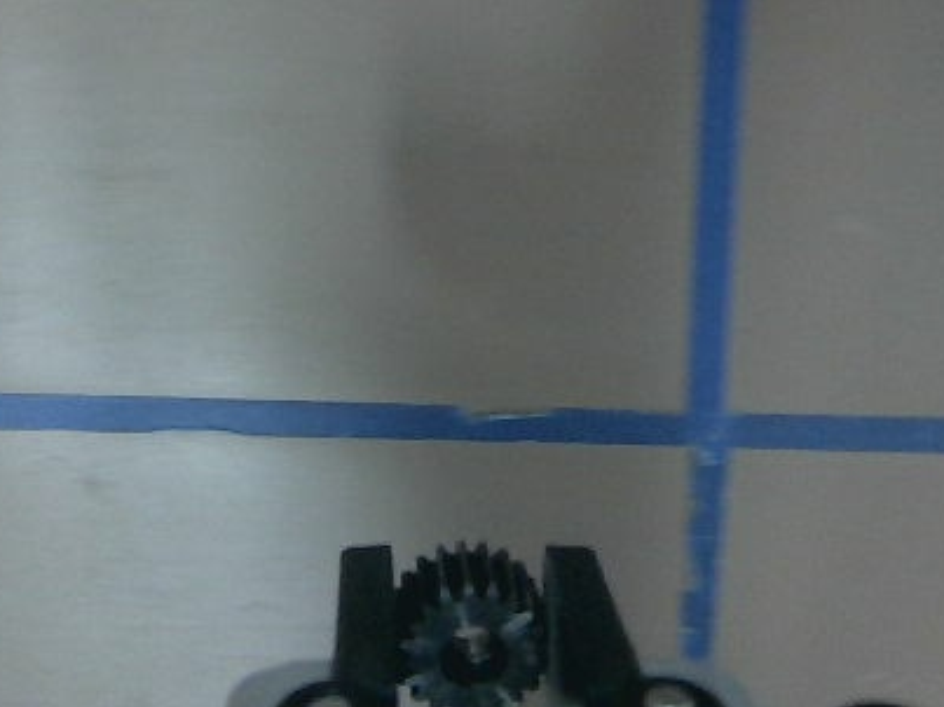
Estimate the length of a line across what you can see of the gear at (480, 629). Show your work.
Actual span ≈ 1.7 cm
Endpoints: (403, 636), (538, 624)
Span in pixels = √((538 − 403)² + (636 − 624)²) = 136 px
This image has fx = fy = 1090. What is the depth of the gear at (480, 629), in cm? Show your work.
Distance = focal length × actual span / span in pixels = 1090 × 1.7 / 136 = 13.6 cm
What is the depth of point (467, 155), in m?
0.261
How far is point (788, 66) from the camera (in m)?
0.255
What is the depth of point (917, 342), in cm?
27.1
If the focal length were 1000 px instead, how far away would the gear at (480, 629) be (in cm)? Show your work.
Distance = focal length × actual span / span in pixels = 1000 × 1.7 / 136 = 12.5 cm
